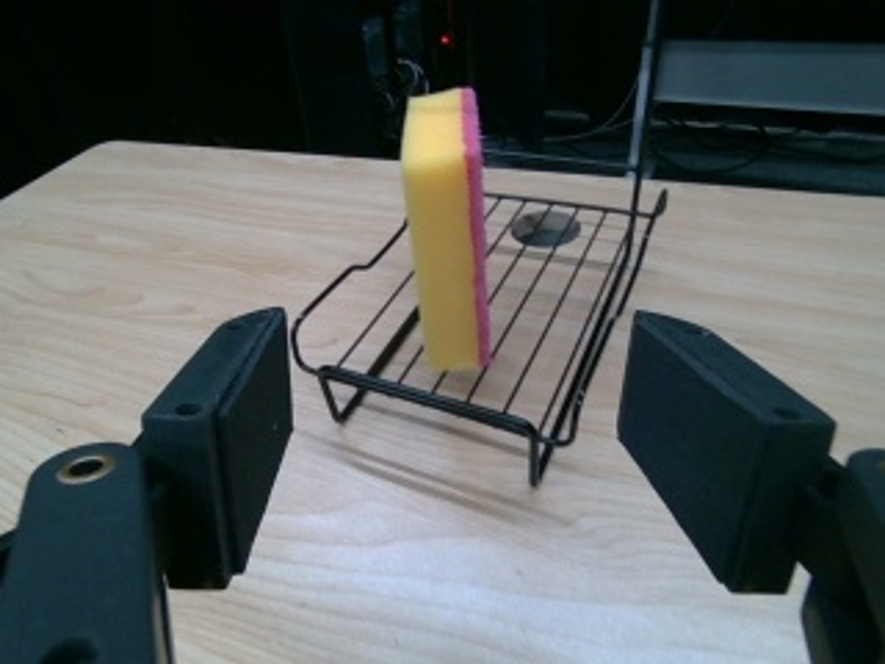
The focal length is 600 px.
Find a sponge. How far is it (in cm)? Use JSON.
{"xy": [441, 139], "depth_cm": 22.9}
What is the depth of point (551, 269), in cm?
40.1
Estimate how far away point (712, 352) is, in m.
0.09
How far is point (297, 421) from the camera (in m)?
0.33
